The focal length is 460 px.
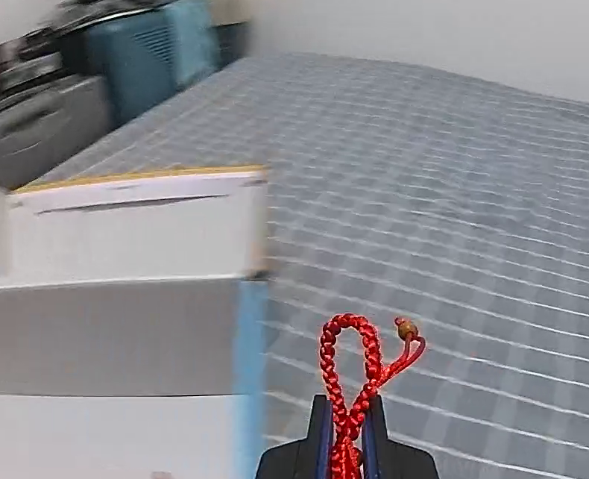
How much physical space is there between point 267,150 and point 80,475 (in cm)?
63.9

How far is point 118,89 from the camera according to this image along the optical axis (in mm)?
990

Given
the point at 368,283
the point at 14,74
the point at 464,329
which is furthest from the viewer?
the point at 14,74

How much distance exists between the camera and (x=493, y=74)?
103.4 cm

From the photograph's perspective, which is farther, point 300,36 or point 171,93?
point 300,36

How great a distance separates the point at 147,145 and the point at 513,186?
2.201 ft

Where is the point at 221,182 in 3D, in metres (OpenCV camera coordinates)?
(-0.084, -0.066, 0.520)

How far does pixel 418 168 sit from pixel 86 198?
1.688 feet

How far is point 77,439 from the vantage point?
313 millimetres

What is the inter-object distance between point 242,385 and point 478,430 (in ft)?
0.662

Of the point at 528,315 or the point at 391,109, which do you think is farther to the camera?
the point at 391,109

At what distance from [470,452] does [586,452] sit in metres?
0.100

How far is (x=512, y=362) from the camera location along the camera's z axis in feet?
1.218

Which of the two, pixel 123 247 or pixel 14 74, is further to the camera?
pixel 14 74

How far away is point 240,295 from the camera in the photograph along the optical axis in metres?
0.295

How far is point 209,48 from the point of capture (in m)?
1.196

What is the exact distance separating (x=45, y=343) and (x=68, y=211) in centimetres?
24.2

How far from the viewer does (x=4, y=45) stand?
804 millimetres

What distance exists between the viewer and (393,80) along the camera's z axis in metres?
1.045

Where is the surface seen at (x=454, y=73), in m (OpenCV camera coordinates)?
(0.391, -0.433, 1.066)

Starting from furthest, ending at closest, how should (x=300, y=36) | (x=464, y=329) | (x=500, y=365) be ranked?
1. (x=300, y=36)
2. (x=464, y=329)
3. (x=500, y=365)

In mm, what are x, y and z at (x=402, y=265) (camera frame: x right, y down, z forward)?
(121, 28, 508)

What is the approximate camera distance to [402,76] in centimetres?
106.1
